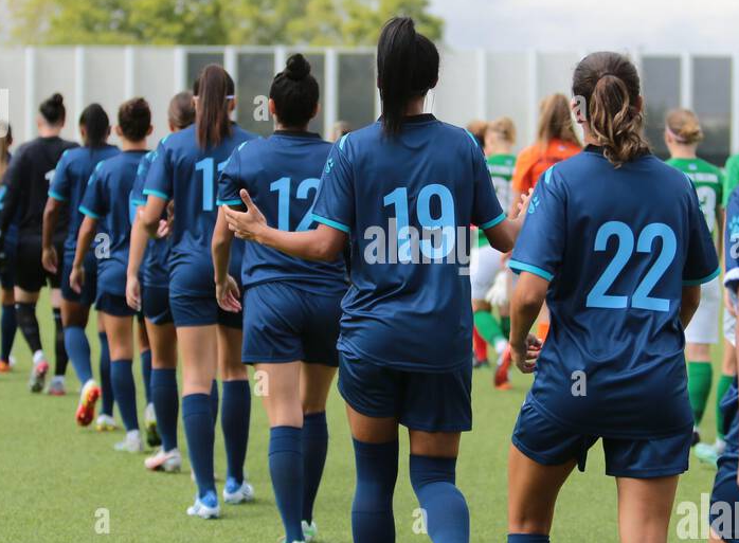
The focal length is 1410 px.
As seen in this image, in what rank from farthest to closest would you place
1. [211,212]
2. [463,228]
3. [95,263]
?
1. [95,263]
2. [211,212]
3. [463,228]

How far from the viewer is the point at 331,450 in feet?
30.2

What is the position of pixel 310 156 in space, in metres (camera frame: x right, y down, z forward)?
(-0.25, -0.49, 5.98)

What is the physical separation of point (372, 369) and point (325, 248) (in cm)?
44

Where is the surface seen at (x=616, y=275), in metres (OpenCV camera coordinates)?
(0.71, 0.01, 4.05)

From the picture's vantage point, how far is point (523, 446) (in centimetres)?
410

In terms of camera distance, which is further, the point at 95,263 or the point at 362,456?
the point at 95,263

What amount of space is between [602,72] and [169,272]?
361cm

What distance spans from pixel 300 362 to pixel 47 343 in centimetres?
1006

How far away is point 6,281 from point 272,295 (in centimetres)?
615

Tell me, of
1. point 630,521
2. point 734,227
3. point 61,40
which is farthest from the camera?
point 61,40

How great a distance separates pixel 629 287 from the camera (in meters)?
4.05

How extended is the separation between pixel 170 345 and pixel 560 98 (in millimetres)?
2917

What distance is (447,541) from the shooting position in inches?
186

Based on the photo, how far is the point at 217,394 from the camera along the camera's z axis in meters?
9.48

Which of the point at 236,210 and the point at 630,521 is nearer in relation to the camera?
the point at 630,521

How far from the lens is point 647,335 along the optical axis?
4.04 m

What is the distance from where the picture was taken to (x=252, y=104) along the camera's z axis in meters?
65.6

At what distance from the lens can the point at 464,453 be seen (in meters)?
8.98

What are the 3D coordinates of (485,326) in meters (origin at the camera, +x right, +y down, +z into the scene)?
(1.02, 0.49, 12.41)

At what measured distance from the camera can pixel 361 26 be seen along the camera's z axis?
80.2 metres

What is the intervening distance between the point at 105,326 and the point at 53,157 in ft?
7.11
